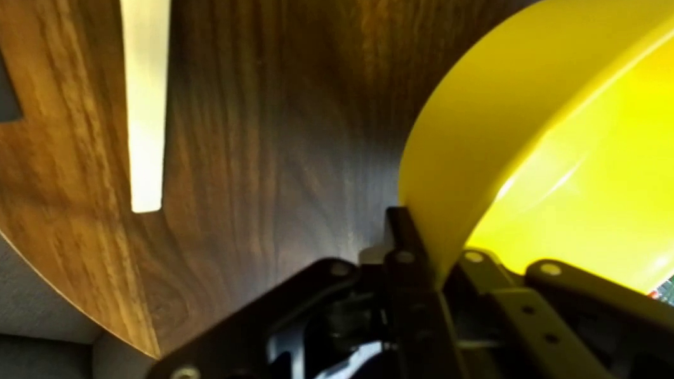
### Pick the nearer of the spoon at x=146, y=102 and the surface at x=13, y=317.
spoon at x=146, y=102

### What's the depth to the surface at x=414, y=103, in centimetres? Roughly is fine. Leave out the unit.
20

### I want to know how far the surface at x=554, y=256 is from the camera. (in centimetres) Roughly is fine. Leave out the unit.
23

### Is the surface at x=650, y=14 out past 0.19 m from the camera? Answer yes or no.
no

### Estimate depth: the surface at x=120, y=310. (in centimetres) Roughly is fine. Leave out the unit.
21

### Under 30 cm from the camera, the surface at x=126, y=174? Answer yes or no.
yes

